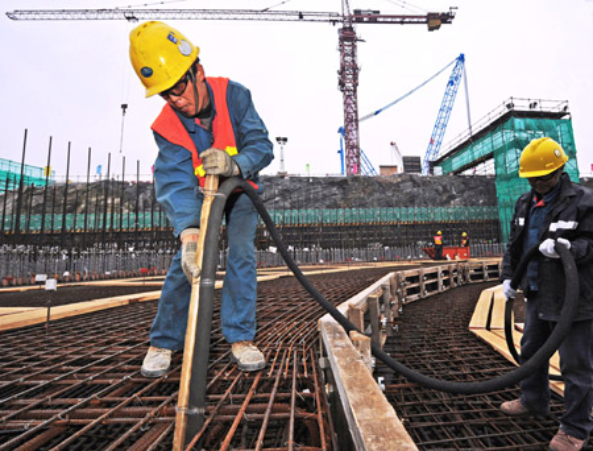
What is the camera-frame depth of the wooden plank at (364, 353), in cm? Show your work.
Opposite edges: (349, 332), (373, 368)
Real size across the line of sight ≈ 23.9 cm
Apparent size = √((373 - 349)² + (368 - 332)²) = 43 px
Focal length ≈ 320 px
Depth = focal length × real size / apparent size = 320 × 23.9 / 43 = 177.9 cm
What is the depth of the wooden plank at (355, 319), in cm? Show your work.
Opposite edges: (358, 304), (359, 332)
Real size across the line of sight ≈ 23.3 cm
Apparent size = √((359 - 358)² + (332 - 304)²) = 28 px
Depth = focal length × real size / apparent size = 320 × 23.3 / 28 = 266.3 cm
